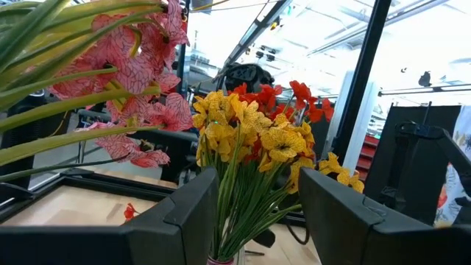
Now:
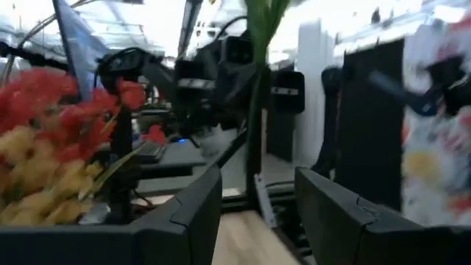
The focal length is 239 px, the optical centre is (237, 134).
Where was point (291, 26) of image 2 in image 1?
[336, 68]
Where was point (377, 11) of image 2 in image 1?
[427, 74]
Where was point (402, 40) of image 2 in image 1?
[457, 109]
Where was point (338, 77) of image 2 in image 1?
[417, 132]
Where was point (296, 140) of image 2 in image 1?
hidden
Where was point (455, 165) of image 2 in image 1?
out of view
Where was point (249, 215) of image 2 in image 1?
hidden
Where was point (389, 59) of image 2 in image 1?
[438, 123]
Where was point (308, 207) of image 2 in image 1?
on the gripper
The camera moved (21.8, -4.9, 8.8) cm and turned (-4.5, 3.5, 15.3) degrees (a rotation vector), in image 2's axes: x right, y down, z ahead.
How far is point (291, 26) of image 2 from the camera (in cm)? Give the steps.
In image 1: (336, 68)
Lens distortion: small
With the camera's turn undone = (336, 68) rotated by (4.5, -3.5, -15.3) degrees = (299, 27)
Disparity in x = 299 - 291 = 8 px, too small to triangulate
Depth ~ 433.1 cm
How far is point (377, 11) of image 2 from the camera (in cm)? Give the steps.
In image 1: (427, 74)
Lens distortion: small
With the camera's turn undone = (427, 74) rotated by (4.5, -3.5, -15.3) degrees = (385, 11)
Disparity in x = 385 - 377 = 8 px, too small to triangulate
Depth ~ 386.7 cm
